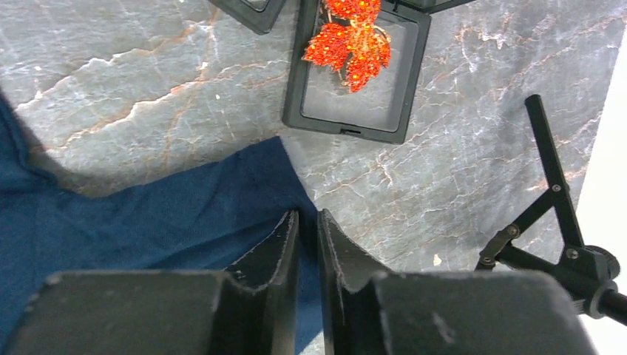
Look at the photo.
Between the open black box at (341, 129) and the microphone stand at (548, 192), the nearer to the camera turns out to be the open black box.
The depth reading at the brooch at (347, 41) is 6 inches.
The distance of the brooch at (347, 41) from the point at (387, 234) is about 5 inches.
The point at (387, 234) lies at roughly 8 inches from the camera.
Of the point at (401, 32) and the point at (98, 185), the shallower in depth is the point at (98, 185).
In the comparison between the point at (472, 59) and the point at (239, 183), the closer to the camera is the point at (239, 183).
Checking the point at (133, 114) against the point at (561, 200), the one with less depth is the point at (133, 114).
